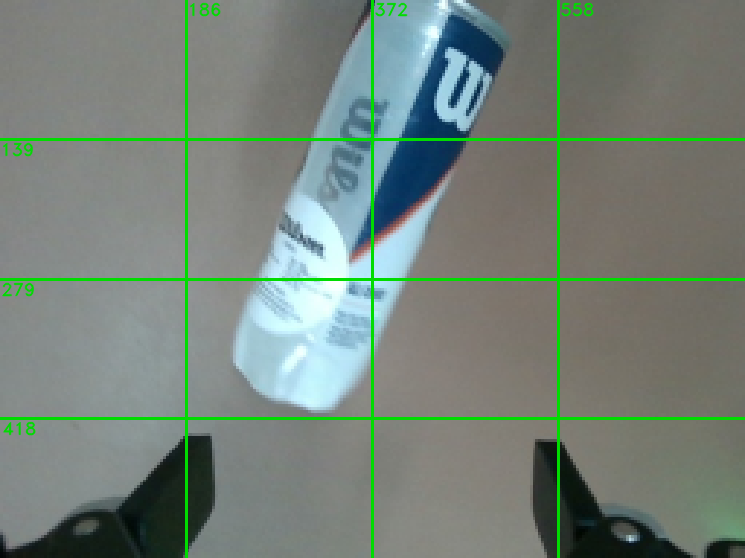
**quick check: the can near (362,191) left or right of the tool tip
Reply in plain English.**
Should be left.

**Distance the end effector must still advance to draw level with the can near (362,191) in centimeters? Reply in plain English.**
Estimated 9.8cm.

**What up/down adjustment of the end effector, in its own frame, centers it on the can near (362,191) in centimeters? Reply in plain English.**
The can near (362,191) is 9.0cm up.

